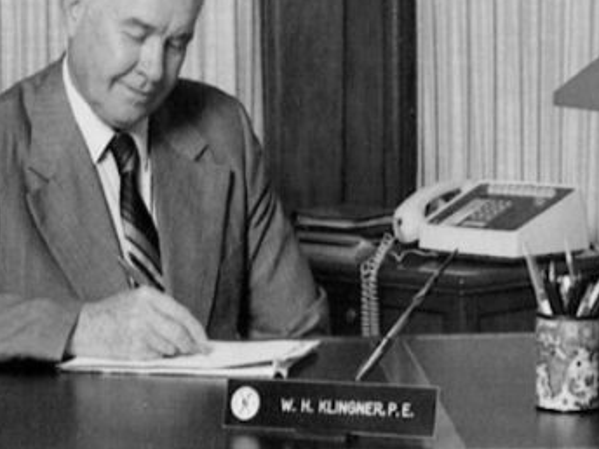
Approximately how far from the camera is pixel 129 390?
9.59 ft

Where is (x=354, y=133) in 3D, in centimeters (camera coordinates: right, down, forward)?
(12, -20, 474)

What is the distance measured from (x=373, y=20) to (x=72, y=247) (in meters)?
1.42

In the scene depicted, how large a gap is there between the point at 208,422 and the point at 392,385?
0.27m

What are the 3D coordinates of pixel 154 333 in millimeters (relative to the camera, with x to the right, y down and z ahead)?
(-203, 152, 3050)

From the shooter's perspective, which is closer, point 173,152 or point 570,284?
point 570,284

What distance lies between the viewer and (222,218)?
12.0 ft

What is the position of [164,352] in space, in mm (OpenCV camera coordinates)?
(-188, 179, 3044)

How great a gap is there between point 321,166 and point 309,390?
7.06 feet

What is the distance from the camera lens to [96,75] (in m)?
3.46

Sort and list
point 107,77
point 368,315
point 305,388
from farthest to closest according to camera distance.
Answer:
1. point 368,315
2. point 107,77
3. point 305,388

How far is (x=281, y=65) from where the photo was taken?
4.71 m

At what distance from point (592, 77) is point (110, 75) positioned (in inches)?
34.5

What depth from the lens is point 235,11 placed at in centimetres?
472

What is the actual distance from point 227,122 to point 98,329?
748mm

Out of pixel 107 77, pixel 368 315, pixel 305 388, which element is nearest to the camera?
pixel 305 388

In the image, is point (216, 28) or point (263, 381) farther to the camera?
point (216, 28)

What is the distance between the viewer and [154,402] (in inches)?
112

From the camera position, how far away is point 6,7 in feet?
15.2

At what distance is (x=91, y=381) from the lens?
118 inches

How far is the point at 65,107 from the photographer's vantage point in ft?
11.6

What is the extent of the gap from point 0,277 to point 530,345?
0.86 metres

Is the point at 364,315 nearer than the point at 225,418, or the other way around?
the point at 225,418
